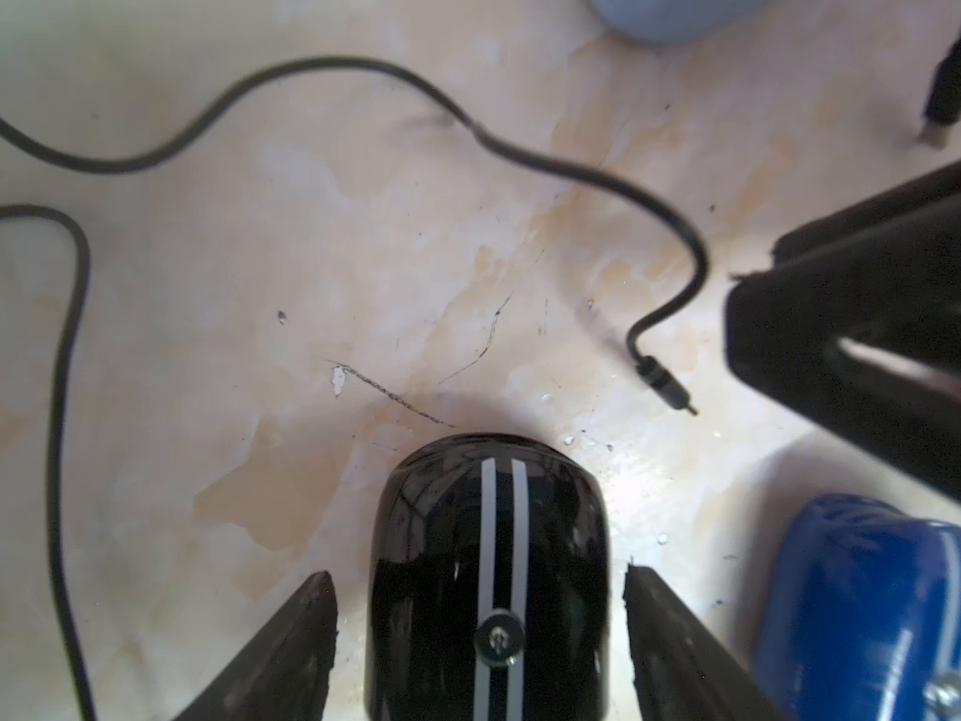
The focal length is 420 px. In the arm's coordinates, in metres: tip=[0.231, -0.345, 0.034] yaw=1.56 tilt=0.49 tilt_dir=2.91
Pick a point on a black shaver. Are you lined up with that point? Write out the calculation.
Black shaver: pixel (488, 608)
Where the gripper would land: (474, 602)
Error right in the image ≈ 0.002 m
Error up in the image ≈ 0.004 m
Image right, in the arm's axes = (cos(yaw), sin(yaw)) = (cos(1.56), sin(1.56)) = (0.011, 1.000)
Image up, in the arm's axes = (-sin(yaw), cos(yaw)) = (-1.000, 0.011)
Move = error right × image right + error up × image up = 0.002 × (0.011, 1.000) + 0.004 × (-1.000, 0.011) = (-0.004, 0.002) m
Target = tip + move = (0.231, -0.345) + (-0.004, 0.002) = (0.227, -0.343) m
Length of the move = √((-0.004)² + 0.002²) = 0.004 m
Lined up (within 0.02 m)? 0.004 < 0.02, so yes
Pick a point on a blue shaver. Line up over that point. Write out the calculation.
Blue shaver: pixel (885, 627)
Where the gripper would land: (474, 602)
Error right in the image ≈ 0.096 m
Error up in the image ≈ -0.008 m
Image right, in the arm's axes = (cos(yaw), sin(yaw)) = (cos(1.56), sin(1.56)) = (0.011, 1.000)
Image up, in the arm's axes = (-sin(yaw), cos(yaw)) = (-1.000, 0.011)
Move = error right × image right + error up × image up = 0.096 × (0.011, 1.000) + (-0.008) × (-1.000, 0.011) = (0.009, 0.096) m
Target = tip + move = (0.231, -0.345) + (0.009, 0.096) = (0.240, -0.249) m
Length of the move = √(0.009² + 0.096²) = 0.096 m
Already lined up (within 0.02 m)? 0.096 ≥ 0.02, so no
